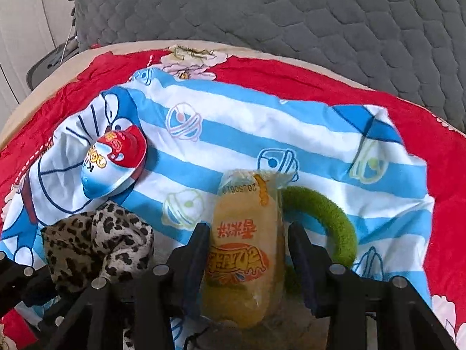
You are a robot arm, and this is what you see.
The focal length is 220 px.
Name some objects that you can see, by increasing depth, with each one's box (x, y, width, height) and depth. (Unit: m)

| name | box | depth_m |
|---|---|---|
| chocolate egg | [81, 125, 66, 74] | 0.141 |
| green fuzzy ring | [282, 186, 75, 82] | 0.145 |
| blue white striped cloth | [0, 66, 434, 237] | 0.176 |

